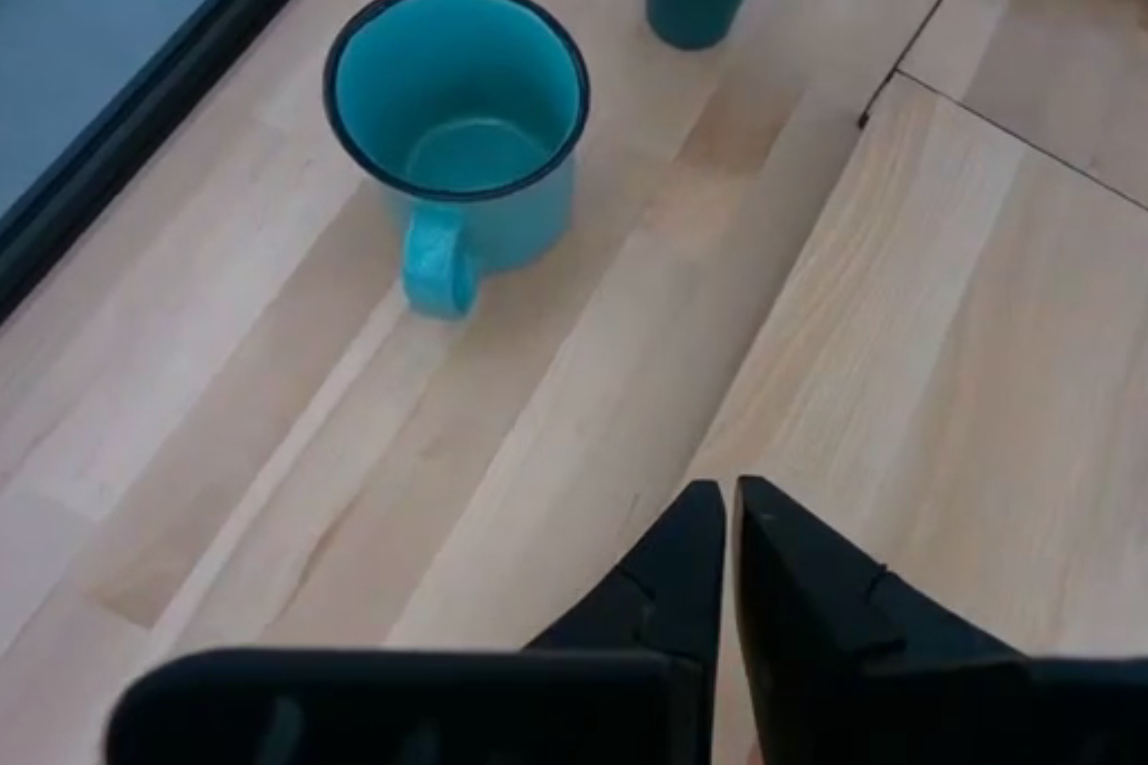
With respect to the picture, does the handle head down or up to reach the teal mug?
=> up
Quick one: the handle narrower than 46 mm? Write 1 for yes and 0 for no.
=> 1
